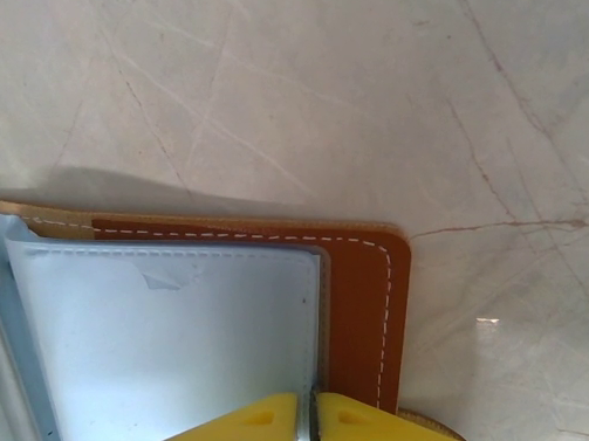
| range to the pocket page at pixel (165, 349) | 3.6 in. |
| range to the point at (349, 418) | 3.0 in. |
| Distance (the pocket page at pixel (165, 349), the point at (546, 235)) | 2.9 in. |
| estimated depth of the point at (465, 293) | 3.2 in. |
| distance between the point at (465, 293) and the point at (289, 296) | 1.3 in. |
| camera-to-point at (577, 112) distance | 2.7 in. |
